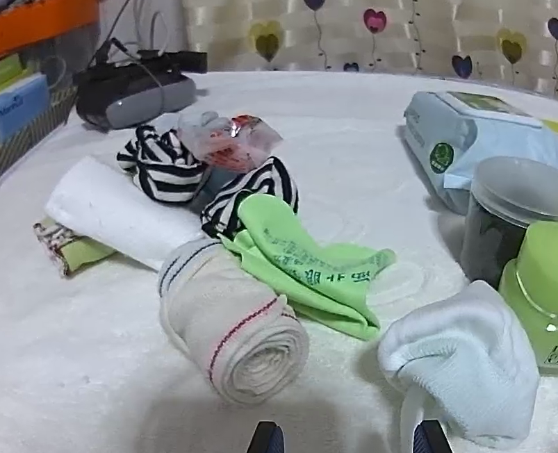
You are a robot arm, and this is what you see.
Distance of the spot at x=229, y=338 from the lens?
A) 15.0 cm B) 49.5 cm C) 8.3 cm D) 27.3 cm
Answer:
A)
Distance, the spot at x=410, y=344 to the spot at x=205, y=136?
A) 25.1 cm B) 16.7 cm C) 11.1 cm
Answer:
B)
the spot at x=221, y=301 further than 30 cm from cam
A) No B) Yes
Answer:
A)
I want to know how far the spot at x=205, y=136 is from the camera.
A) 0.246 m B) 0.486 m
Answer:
A)
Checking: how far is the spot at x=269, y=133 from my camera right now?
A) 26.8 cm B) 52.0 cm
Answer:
A)
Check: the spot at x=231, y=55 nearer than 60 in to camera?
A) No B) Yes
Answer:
B)
